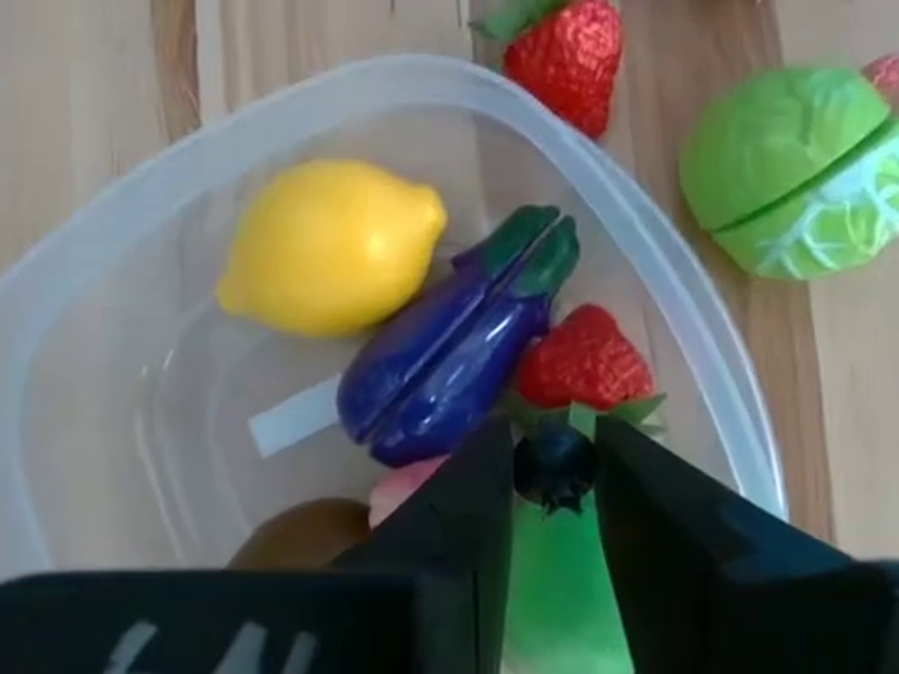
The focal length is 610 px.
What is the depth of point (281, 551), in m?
0.133
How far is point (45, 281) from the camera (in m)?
0.188
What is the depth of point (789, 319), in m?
0.164
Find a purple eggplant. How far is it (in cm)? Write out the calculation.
Location: (426, 377)
Edges: (365, 443), (574, 222)
Size in the image = sqrt((574 - 365)**2 + (443 - 222)**2) = 304 px
True size ~ 7.1 cm
Distance from the camera = focal length * true size / size in the image = 610 * 7.1 / 304 = 14.2 cm
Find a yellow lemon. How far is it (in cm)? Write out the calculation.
Location: (343, 225)
Edges: (242, 217), (420, 282)
Size in the image = sqrt((420 - 242)**2 + (282 - 217)**2) = 189 px
True size ~ 4.5 cm
Distance from the camera = focal length * true size / size in the image = 610 * 4.5 / 189 = 14.5 cm
